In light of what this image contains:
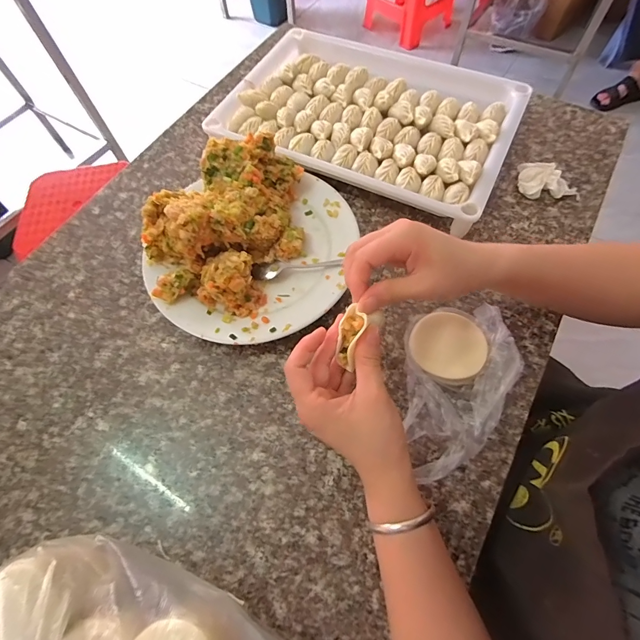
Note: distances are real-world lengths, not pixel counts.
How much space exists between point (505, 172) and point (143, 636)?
0.605 m

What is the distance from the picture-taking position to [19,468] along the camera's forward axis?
0.354 m

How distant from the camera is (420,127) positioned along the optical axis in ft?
1.572

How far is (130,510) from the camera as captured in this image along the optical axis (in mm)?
336

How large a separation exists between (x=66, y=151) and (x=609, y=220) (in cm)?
225.6

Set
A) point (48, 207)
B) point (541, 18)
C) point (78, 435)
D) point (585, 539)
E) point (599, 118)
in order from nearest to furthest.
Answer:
1. point (585, 539)
2. point (78, 435)
3. point (599, 118)
4. point (48, 207)
5. point (541, 18)

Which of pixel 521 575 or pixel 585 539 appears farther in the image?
pixel 521 575

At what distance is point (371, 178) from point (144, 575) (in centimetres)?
44.0

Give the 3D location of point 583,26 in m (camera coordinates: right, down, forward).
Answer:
(1.343, -1.500, 1.865)

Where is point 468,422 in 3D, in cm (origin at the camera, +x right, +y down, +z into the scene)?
(14.4, 10.0, 35.4)

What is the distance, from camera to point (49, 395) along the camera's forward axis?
0.385m

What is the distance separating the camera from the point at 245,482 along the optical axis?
0.343 meters

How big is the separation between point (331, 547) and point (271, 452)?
0.096 metres

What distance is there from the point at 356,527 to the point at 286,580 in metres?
0.072

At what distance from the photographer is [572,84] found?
1622 millimetres

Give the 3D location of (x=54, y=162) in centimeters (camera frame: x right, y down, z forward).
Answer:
(-122.4, -72.5, 168.2)

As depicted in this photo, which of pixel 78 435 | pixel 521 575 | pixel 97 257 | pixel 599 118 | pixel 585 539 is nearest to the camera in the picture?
pixel 585 539

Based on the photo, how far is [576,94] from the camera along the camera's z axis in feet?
5.394

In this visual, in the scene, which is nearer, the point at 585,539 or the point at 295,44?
the point at 585,539

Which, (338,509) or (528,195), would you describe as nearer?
(338,509)

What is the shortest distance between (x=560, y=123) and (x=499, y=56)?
156.8cm

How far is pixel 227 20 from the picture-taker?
2065 mm

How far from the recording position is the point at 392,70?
556 millimetres
